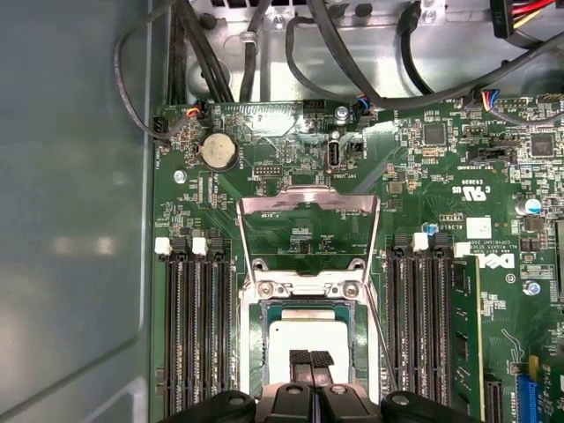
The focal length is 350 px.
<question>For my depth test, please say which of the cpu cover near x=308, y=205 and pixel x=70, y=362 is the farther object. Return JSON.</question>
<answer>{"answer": "cpu cover near x=308, y=205"}</answer>
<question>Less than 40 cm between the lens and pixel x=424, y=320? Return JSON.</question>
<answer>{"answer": true}</answer>
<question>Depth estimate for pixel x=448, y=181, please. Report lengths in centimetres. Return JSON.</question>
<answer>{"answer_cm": 19.4}</answer>
